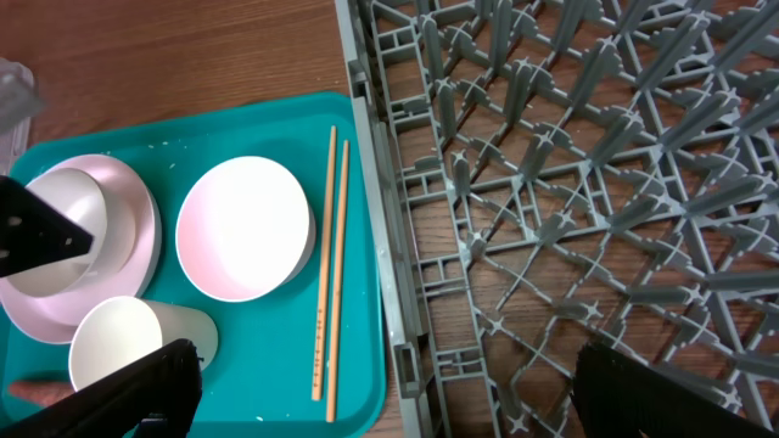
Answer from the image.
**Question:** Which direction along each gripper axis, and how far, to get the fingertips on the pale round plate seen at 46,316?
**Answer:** left 33.7 centimetres, down 17.9 centimetres, forward 23.7 centimetres

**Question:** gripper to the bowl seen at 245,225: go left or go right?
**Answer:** left

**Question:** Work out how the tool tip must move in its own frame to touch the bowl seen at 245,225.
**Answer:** left 13.0 centimetres, down 8.6 centimetres, forward 25.2 centimetres

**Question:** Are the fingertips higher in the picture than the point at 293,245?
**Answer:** no

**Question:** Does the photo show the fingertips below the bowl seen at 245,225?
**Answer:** yes

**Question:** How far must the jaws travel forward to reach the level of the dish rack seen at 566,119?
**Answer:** 25.5 centimetres

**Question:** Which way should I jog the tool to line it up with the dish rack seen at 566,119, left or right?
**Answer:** right

